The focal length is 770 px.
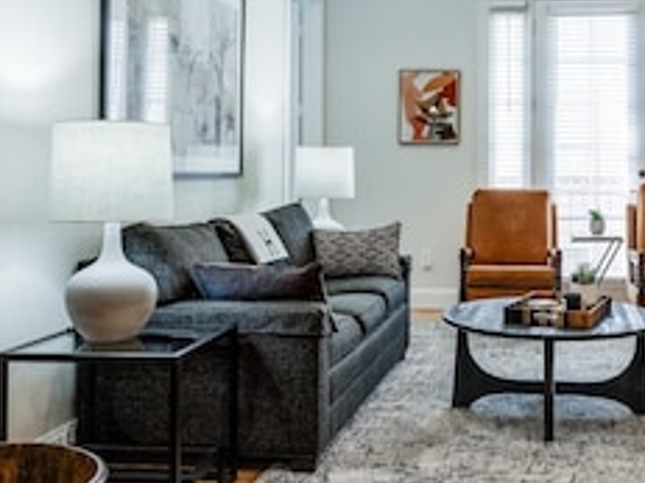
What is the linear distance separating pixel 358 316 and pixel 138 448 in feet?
3.34

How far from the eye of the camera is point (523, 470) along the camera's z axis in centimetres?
277

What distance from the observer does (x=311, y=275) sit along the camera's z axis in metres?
3.04

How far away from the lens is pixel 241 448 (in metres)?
3.02

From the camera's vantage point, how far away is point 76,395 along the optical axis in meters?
3.21

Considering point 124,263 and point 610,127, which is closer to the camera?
point 124,263

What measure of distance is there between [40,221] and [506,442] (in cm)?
188

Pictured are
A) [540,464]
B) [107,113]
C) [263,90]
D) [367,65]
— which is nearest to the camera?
[540,464]

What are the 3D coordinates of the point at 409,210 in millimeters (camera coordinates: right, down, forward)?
(727, -250, 6260)

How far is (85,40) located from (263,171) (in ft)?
6.65

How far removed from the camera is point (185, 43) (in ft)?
13.5

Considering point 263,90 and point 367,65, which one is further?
point 367,65

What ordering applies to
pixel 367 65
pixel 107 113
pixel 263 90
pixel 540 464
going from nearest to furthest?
pixel 540 464, pixel 107 113, pixel 263 90, pixel 367 65

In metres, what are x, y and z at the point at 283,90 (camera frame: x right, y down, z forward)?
(-0.21, -1.05, 5.56)

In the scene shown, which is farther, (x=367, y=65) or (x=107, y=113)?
(x=367, y=65)

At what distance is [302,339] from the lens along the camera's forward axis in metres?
2.88

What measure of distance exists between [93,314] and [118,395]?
0.44m

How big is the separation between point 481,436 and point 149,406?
1236mm

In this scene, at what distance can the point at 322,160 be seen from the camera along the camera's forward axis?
17.4ft

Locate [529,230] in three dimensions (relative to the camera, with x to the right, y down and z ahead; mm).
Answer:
(1479, -75, 5367)

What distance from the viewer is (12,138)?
116 inches

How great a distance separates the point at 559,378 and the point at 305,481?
1544mm

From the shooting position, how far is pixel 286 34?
556cm
